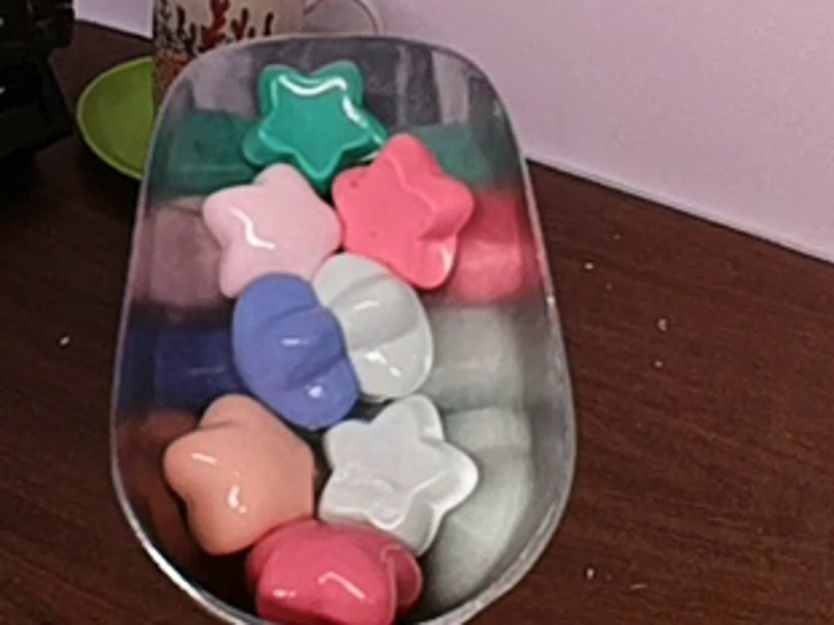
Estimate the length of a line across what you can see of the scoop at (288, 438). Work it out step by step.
Actual size ~ 5.8 cm
Edges: (113, 438), (575, 438)
Size in the image = 575 - 113 = 462 px
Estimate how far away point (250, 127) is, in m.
0.155
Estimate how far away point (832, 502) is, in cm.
41.7
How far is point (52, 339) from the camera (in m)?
0.421
